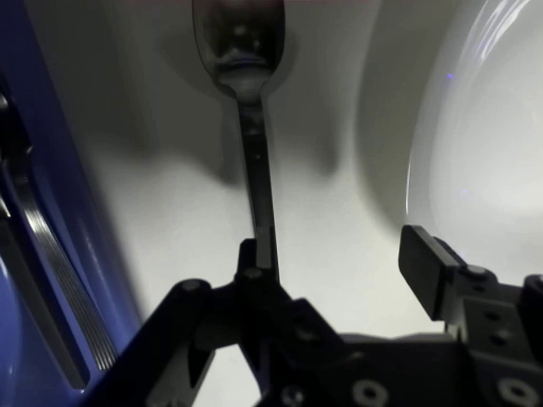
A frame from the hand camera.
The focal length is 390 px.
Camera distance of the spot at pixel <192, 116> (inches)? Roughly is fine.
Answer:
7
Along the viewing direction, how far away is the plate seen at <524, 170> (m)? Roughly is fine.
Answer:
0.23
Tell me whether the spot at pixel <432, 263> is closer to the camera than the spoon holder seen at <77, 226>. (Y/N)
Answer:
Y
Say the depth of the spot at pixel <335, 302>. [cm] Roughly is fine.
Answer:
25
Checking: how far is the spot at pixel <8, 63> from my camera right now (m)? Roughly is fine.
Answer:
0.13
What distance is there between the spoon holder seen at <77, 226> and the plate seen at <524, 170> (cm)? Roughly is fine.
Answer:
25
